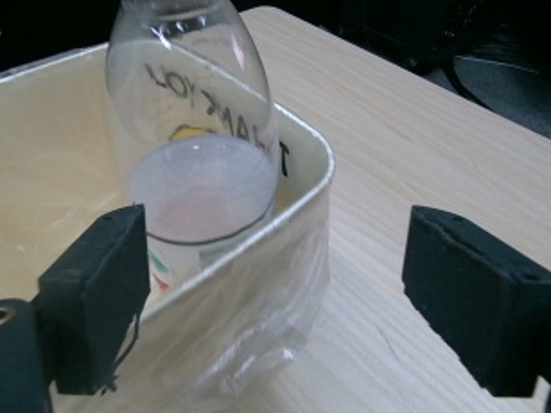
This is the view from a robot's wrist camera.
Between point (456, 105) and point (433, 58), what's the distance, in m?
around 1.349 m
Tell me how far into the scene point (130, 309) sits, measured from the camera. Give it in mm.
around 82 mm
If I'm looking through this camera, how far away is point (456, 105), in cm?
around 45.5 cm
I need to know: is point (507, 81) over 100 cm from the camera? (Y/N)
Y
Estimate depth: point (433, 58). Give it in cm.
around 163.5 cm
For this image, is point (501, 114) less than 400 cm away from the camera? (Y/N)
Y
